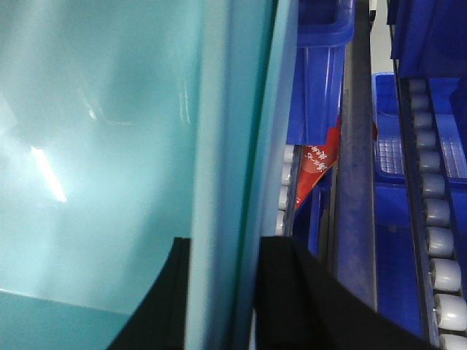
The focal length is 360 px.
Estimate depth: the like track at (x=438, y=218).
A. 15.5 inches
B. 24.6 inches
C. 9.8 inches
A
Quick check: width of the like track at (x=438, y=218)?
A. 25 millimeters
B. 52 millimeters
A
